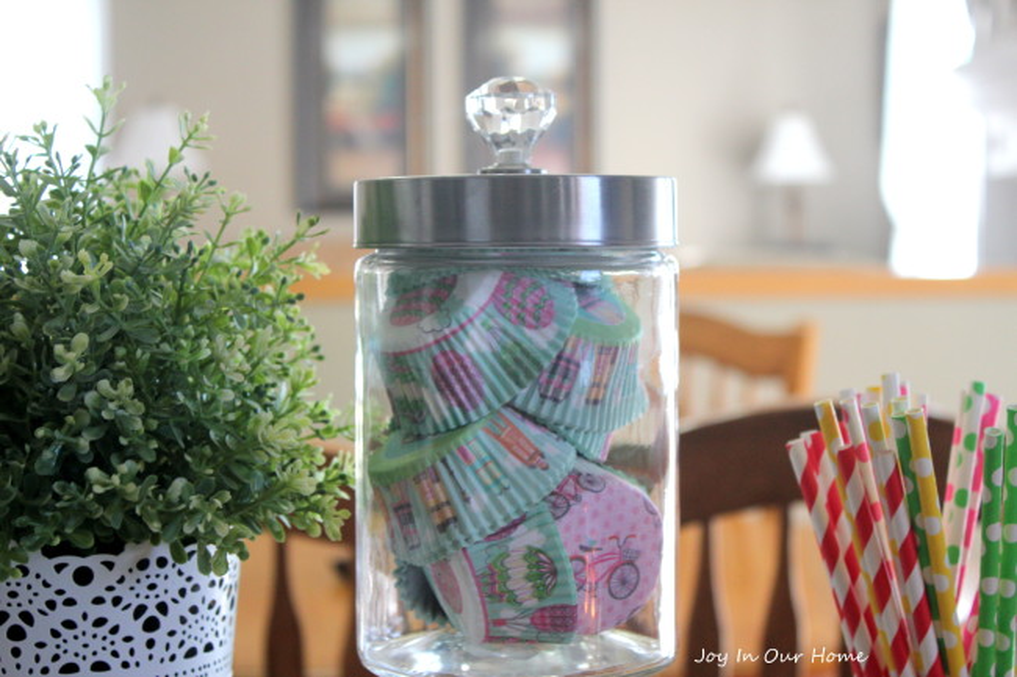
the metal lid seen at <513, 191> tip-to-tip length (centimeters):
10.5
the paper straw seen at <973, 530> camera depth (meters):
0.762
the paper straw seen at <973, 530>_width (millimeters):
6
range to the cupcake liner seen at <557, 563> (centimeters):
68.7
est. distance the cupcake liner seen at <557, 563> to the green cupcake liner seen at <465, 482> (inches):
1.6
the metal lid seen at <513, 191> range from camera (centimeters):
67.0
